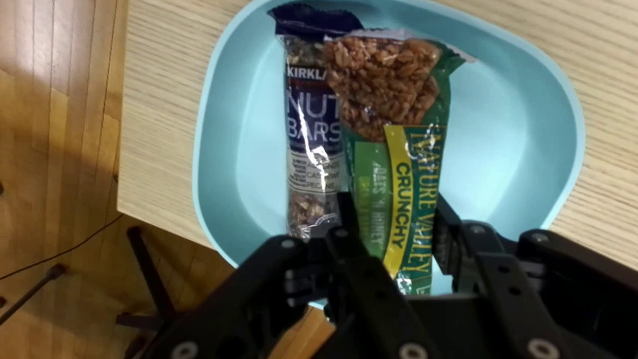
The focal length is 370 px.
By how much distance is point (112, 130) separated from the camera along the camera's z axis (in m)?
1.129

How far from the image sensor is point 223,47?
171 millimetres

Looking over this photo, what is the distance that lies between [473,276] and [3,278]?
82.84 inches

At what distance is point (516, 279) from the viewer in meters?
0.093

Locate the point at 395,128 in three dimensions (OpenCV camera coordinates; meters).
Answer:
(0.027, -0.019, 0.136)

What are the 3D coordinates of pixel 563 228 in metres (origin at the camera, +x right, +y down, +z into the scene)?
(0.138, 0.028, 0.209)

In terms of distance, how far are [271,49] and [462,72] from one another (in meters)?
0.098

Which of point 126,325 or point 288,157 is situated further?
point 126,325

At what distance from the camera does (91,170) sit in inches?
48.06

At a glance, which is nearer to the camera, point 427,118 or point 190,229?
point 427,118

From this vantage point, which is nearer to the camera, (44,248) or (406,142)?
(406,142)

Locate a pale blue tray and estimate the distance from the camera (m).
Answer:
[239,164], 0.224 m

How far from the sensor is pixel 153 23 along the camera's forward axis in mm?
202

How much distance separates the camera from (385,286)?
0.092 meters

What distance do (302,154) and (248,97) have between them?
53mm

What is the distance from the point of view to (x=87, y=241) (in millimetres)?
1392

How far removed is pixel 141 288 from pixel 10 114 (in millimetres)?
761

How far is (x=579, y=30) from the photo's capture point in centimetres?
16.5
